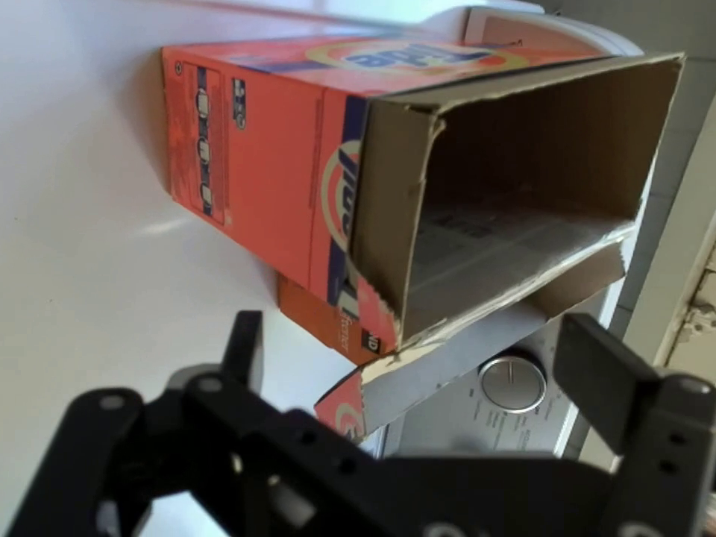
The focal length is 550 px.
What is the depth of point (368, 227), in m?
0.233
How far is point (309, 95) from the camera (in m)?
0.243
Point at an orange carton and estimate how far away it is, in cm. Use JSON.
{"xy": [418, 166], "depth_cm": 20.5}
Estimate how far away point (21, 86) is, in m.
0.298
